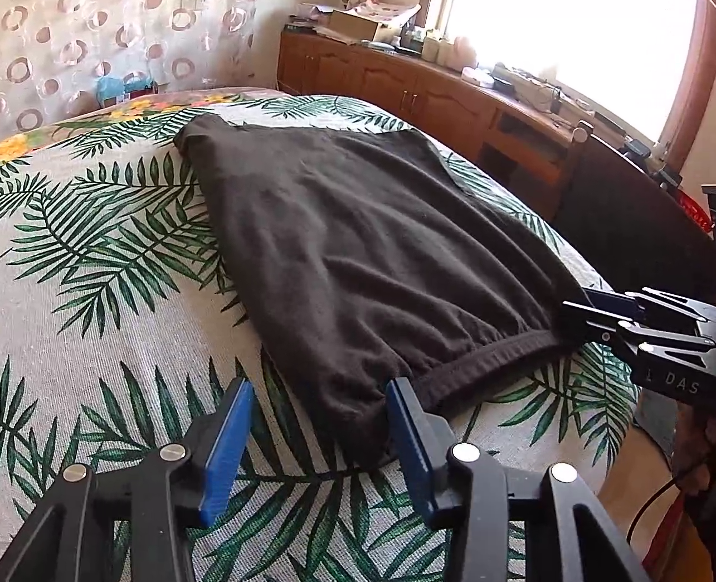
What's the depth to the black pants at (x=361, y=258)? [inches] Somewhere near 6.8 inches.
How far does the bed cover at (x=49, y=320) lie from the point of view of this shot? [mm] Around 114 millimeters.
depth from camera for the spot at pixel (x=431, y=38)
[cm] Roughly 142.8 centimeters from the viewpoint.
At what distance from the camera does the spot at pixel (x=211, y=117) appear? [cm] Roughly 25.3 centimeters from the viewpoint.
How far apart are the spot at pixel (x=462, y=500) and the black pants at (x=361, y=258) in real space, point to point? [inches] It's about 5.0 inches.
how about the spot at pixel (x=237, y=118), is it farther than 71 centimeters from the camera Nope.
